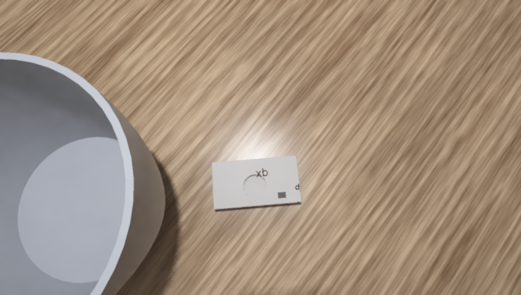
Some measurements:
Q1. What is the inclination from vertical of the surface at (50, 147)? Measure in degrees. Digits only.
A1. 17

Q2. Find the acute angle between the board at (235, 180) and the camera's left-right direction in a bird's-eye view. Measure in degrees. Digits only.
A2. 5

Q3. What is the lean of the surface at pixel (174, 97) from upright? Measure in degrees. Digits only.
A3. 90

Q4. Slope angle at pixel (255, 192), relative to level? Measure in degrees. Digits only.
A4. 0

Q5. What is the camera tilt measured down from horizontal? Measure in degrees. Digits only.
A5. 77

